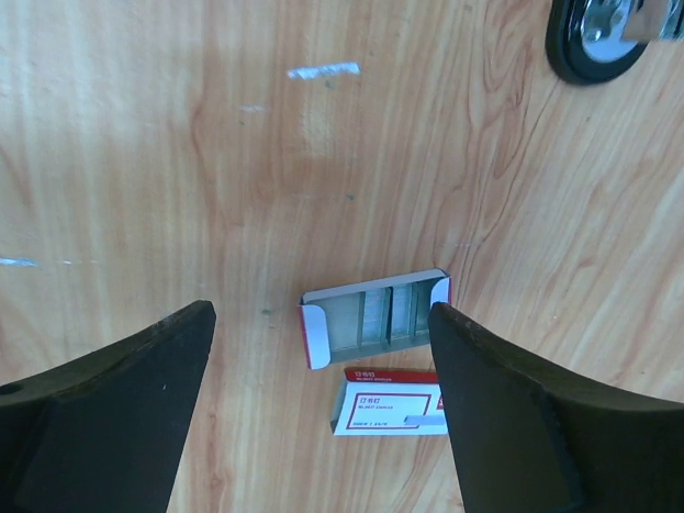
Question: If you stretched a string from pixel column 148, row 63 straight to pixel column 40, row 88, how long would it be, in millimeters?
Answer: approx 37 mm

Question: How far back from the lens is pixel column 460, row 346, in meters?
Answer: 0.11 m.

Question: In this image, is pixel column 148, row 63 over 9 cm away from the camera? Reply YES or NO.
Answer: YES

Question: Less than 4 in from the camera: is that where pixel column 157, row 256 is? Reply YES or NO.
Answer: NO

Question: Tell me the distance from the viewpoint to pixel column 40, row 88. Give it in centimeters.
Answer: Around 14 cm.

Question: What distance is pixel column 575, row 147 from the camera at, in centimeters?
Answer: Its depth is about 19 cm.

